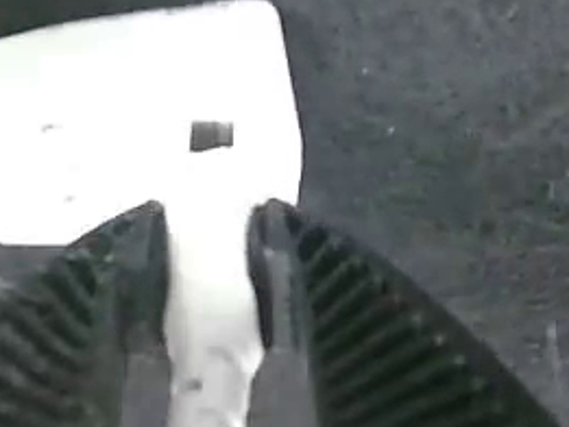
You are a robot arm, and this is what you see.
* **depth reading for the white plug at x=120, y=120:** 13.9cm
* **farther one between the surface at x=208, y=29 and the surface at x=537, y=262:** the surface at x=537, y=262
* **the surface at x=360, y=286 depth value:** 11.6cm
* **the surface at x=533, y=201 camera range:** 16.3cm
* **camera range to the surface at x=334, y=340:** 10.8cm
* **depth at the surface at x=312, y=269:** 12.0cm
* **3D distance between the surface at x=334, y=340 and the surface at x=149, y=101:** 4.8cm
